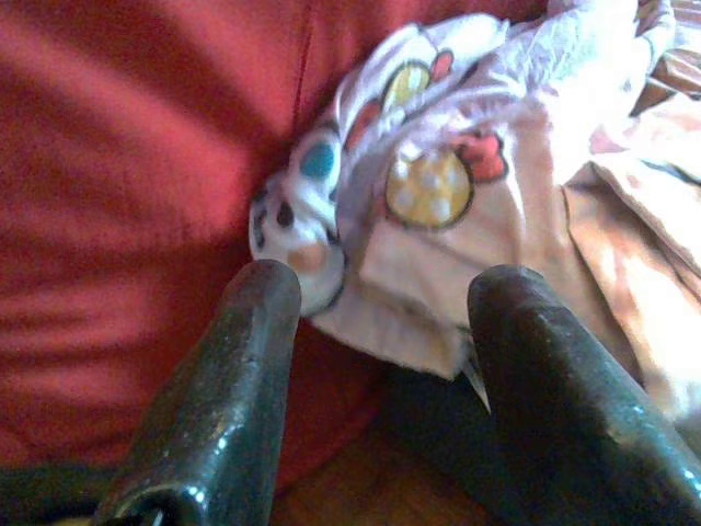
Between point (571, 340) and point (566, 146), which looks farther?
point (566, 146)

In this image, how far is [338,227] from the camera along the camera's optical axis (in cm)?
31.9

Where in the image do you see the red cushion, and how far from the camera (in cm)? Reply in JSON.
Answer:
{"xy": [121, 186], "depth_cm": 22.7}

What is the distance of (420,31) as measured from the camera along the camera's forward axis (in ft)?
1.269

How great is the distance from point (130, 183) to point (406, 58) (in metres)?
0.238

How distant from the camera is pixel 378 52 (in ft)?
1.139

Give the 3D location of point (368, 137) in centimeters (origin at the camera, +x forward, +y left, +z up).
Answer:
(32.8, -1.4, 9.4)

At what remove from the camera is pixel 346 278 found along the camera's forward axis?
0.321 metres

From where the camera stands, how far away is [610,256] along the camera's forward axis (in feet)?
0.868

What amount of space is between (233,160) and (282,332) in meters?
0.235

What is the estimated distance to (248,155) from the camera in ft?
0.990

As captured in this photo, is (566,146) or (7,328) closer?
(7,328)

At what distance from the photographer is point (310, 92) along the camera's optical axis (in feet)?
1.065

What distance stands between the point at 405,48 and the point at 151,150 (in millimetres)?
229

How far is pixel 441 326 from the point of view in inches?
12.62

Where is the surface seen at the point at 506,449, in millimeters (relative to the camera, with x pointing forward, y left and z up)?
(83, -30, -36)

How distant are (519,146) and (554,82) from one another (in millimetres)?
94

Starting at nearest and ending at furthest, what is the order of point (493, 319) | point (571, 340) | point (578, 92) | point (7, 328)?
point (571, 340) < point (493, 319) < point (7, 328) < point (578, 92)
